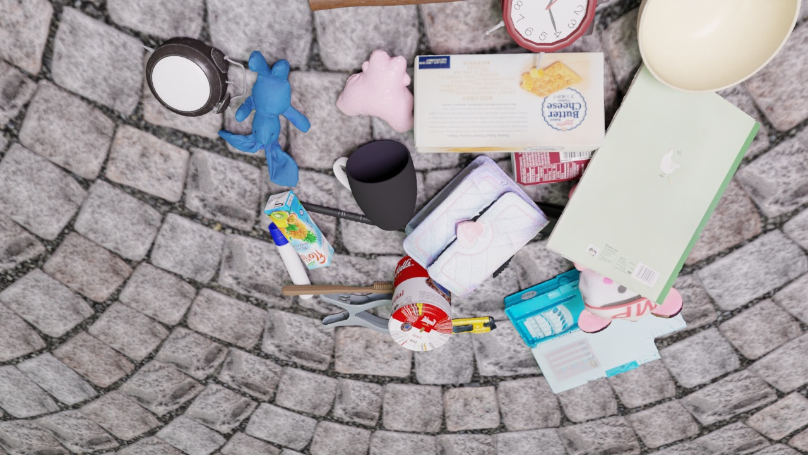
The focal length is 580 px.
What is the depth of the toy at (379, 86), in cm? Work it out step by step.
Opposite edges: (398, 55), (398, 132)
Actual size parallel to the image plane: about 9.0 cm
Size in pixels = 132 - 55 = 77 px
Distance from the camera = focal length * actual size / size in pixels = 580 * 9.0 / 77 = 67.8 cm
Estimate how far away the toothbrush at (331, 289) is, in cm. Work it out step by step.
Opposite edges: (282, 290), (393, 286)
Actual size parallel to the image plane: about 16.8 cm
Size in pixels = sqrt((393 - 282)^2 + (290 - 286)^2) = 111 px
Distance from the camera = focal length * actual size / size in pixels = 580 * 16.8 / 111 = 87.8 cm
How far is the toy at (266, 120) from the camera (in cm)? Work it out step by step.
Opposite edges: (254, 51), (294, 185)
Actual size parallel to the image plane: about 17.0 cm
Size in pixels = sqrt((294 - 254)^2 + (185 - 51)^2) = 140 px
Distance from the camera = focal length * actual size / size in pixels = 580 * 17.0 / 140 = 70.4 cm
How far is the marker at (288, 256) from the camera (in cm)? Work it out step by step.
Opposite edges: (273, 222), (309, 298)
Actual size parallel to the image plane: about 12.5 cm
Size in pixels = sqrt((309 - 273)^2 + (298 - 222)^2) = 84 px
Distance from the camera = focal length * actual size / size in pixels = 580 * 12.5 / 84 = 86.3 cm
